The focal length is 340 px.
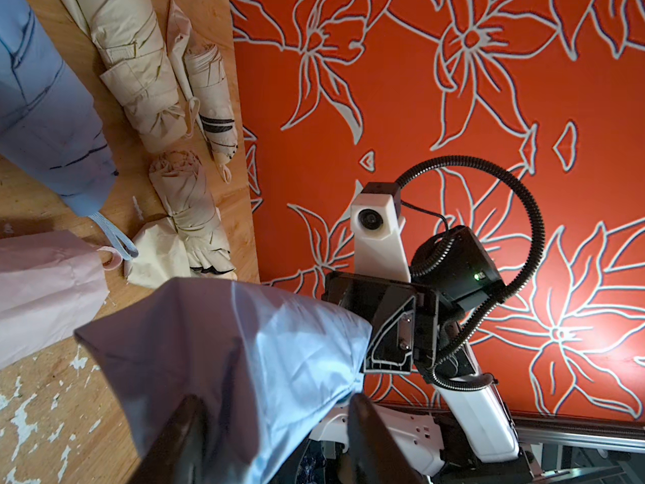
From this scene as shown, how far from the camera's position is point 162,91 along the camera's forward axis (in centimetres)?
30.5

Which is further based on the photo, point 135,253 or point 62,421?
point 135,253

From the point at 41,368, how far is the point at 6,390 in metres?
0.026

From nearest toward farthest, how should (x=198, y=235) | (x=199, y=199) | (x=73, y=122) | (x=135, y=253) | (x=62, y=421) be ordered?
(x=73, y=122)
(x=62, y=421)
(x=135, y=253)
(x=199, y=199)
(x=198, y=235)

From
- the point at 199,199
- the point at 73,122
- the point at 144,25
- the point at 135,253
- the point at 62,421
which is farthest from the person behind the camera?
the point at 199,199

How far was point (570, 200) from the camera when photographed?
2.422 feet

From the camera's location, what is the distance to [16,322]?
6.55 inches

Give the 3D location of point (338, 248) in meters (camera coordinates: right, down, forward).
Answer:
(0.032, 0.010, 0.815)

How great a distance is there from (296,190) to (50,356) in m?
0.602

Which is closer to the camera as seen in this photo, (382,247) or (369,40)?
(382,247)

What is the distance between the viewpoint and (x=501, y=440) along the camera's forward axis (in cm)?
47.8

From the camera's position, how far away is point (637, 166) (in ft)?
2.332

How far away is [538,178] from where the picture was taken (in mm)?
732

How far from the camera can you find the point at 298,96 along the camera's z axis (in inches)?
28.70

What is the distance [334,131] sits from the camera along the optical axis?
74.3cm

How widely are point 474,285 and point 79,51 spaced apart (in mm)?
421

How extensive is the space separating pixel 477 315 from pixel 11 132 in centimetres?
41.1

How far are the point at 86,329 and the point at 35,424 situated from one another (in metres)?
0.210

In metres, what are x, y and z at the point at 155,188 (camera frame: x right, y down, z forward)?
(-0.186, -0.056, 0.354)

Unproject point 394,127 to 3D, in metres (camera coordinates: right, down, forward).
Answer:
(0.146, -0.227, 0.730)

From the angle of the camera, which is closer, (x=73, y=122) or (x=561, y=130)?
(x=73, y=122)

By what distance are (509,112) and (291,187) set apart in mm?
455

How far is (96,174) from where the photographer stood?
23.2 centimetres
